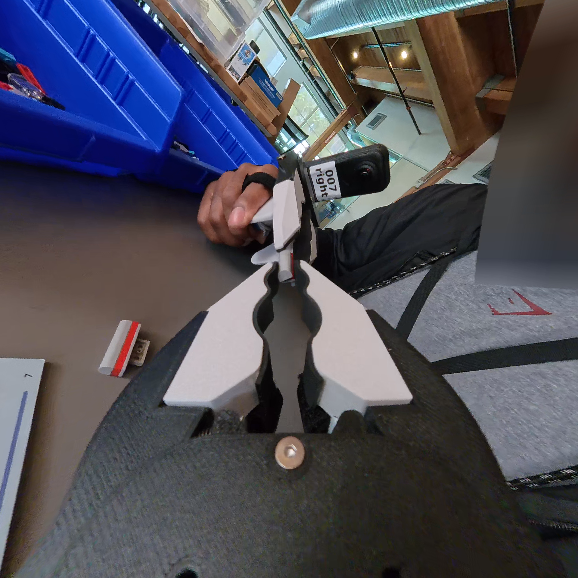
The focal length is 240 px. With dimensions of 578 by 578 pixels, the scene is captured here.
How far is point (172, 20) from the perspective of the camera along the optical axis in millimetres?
1053

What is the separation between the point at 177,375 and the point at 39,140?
0.590 ft

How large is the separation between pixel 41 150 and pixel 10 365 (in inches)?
5.17

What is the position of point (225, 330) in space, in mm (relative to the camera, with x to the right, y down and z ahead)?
(-23, 15, 86)

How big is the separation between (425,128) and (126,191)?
5.606m

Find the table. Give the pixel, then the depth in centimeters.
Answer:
(78, 250), 16.1 centimeters

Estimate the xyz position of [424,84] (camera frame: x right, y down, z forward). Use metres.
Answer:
(2.202, -3.317, 3.938)

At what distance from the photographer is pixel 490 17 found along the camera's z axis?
269.9 centimetres

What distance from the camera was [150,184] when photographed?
0.277m

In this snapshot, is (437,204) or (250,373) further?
(437,204)

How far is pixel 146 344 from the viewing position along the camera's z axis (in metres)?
0.150

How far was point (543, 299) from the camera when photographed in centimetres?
22.7

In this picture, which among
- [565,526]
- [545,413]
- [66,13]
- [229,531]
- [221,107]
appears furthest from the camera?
[221,107]

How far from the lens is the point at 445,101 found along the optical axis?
3229mm

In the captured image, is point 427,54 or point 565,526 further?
point 427,54

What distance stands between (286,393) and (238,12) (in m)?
1.664

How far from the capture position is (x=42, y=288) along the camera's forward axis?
0.131m

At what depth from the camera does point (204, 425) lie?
0.060m
